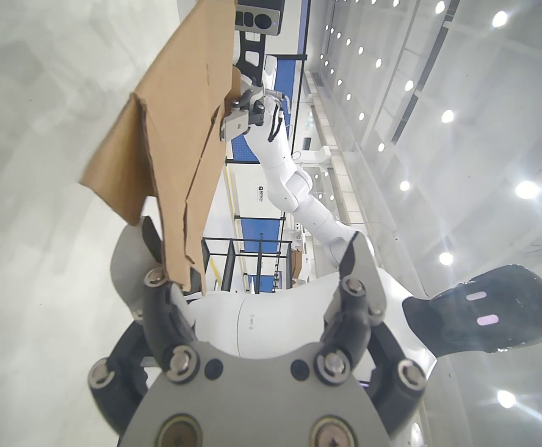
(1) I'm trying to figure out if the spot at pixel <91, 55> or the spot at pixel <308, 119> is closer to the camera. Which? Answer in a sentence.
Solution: The spot at pixel <91, 55> is in front.
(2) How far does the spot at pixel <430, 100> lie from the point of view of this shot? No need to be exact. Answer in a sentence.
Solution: It's about 3.7 m away.
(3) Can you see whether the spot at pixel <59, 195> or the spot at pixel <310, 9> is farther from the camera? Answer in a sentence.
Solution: The spot at pixel <310, 9>, it's more distant.
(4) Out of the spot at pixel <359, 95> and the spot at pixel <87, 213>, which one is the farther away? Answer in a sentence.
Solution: The spot at pixel <359, 95>, it's more distant.
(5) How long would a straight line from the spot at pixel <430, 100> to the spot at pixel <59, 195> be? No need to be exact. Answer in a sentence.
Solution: My estimate is 5.5 m.
